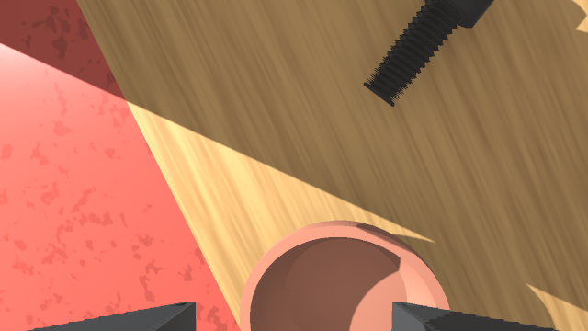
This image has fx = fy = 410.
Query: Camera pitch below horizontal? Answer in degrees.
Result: 76°.
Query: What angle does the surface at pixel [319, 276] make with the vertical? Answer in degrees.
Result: 90°.
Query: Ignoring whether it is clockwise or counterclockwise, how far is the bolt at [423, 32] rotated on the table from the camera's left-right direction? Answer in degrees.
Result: 54°.
